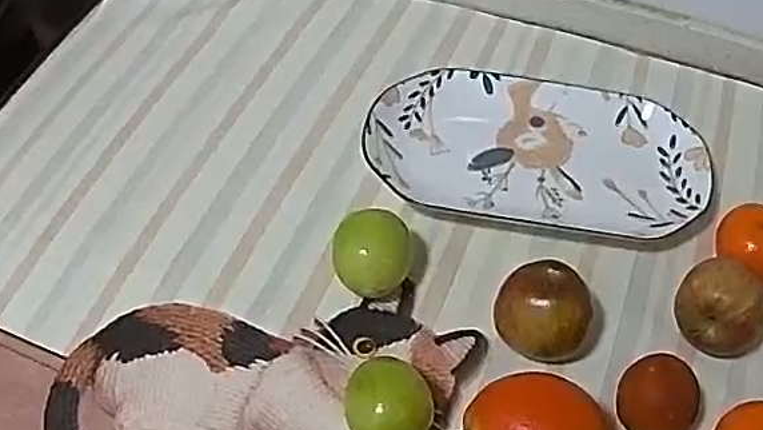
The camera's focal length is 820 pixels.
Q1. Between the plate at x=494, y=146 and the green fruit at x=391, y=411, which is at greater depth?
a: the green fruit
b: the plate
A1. b

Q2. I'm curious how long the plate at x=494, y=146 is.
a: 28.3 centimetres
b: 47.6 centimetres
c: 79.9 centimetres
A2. a

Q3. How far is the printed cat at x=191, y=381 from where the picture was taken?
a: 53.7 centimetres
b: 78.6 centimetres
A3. a

